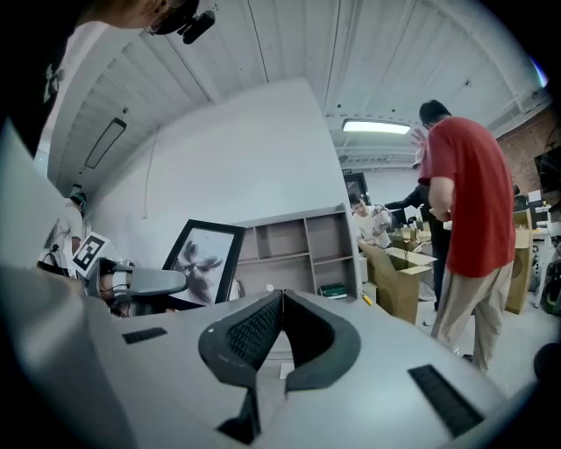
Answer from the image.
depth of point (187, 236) Roughly 201 millimeters
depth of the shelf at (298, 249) Roughly 882 millimeters
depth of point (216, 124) Roughly 1065 millimeters
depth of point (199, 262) Roughly 179 millimeters
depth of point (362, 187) Roughly 3424 millimeters
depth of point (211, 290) Roughly 160 millimeters
